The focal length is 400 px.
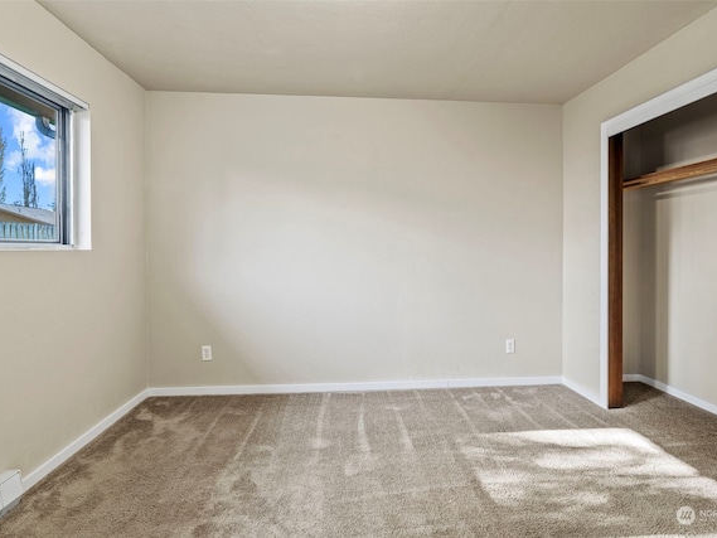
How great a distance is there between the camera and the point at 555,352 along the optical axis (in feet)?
11.3

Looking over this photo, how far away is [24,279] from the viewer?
1.96m

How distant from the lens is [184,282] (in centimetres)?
323

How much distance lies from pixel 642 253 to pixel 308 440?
314cm

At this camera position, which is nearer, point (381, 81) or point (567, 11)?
point (567, 11)

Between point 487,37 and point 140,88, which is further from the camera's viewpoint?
point 140,88

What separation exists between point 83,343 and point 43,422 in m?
0.48

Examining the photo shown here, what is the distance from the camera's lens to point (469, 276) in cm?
338

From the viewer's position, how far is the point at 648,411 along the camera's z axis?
9.25ft

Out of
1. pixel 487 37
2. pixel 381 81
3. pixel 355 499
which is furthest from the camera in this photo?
pixel 381 81

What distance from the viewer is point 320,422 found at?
8.88 ft

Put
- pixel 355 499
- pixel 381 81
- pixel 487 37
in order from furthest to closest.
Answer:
pixel 381 81
pixel 487 37
pixel 355 499

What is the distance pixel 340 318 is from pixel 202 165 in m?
1.64

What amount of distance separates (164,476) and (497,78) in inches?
128

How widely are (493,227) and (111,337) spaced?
299cm

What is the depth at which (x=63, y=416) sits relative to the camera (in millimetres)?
2249

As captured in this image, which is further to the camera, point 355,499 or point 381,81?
point 381,81

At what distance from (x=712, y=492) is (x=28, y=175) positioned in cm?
374

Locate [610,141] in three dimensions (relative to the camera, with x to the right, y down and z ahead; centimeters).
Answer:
(181, -91, 285)

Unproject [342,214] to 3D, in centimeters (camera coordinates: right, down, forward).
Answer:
(-13, -44, 328)

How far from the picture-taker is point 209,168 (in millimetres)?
3213

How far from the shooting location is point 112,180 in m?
2.74

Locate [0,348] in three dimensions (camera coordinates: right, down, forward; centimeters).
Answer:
(-160, 36, 183)
